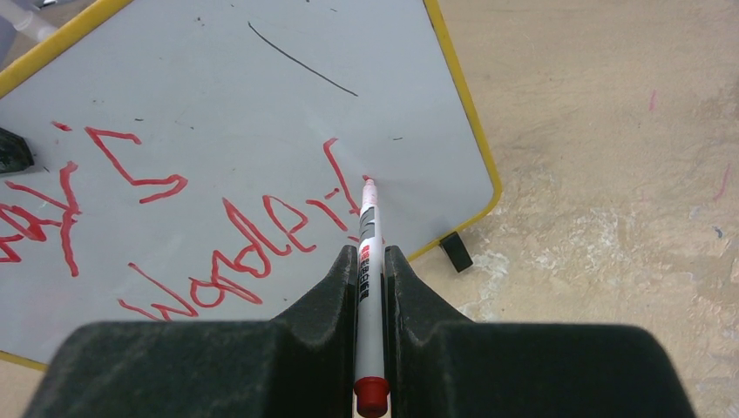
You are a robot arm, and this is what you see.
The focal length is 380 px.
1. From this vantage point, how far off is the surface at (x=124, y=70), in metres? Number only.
0.144
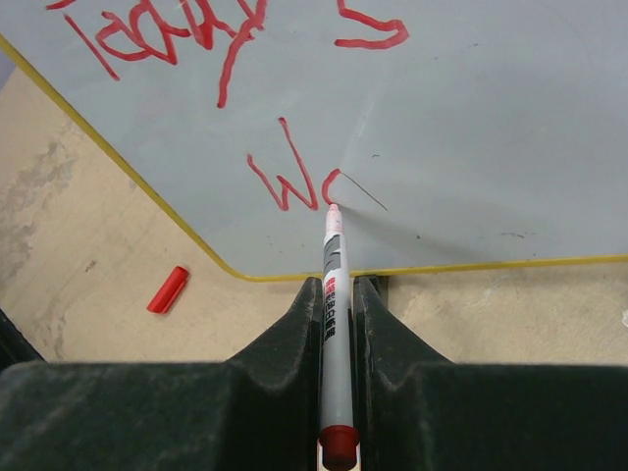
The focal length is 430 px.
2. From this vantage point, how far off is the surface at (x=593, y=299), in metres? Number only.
0.217
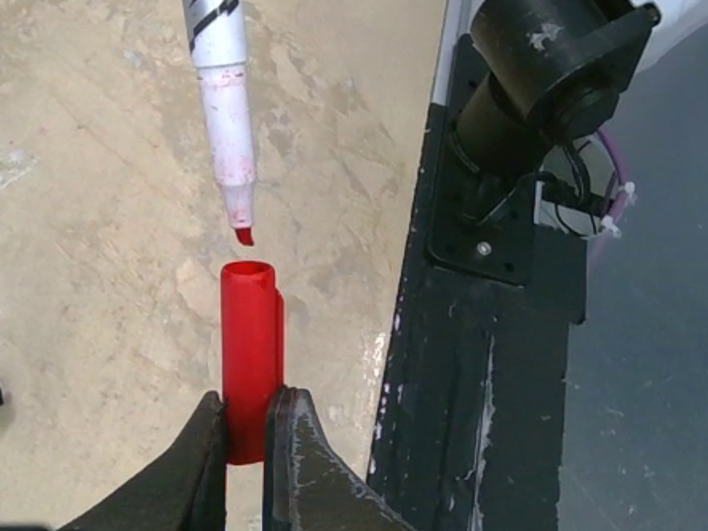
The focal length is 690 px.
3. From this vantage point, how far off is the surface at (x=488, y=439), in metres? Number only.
0.398
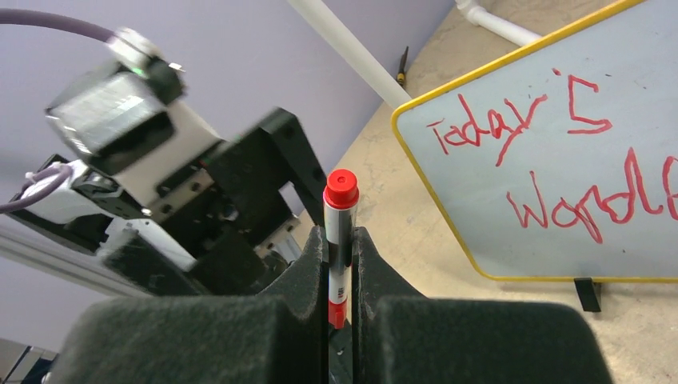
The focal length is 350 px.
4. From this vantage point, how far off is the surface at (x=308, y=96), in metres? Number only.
0.784
